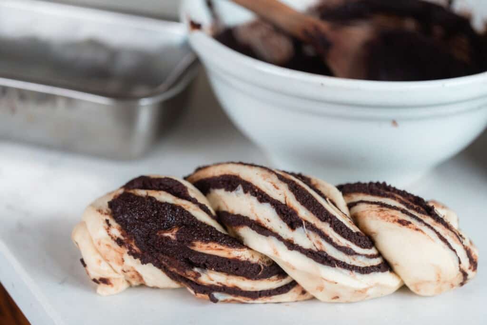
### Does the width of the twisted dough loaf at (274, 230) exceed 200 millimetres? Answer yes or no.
no

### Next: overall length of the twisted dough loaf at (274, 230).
about 235 millimetres

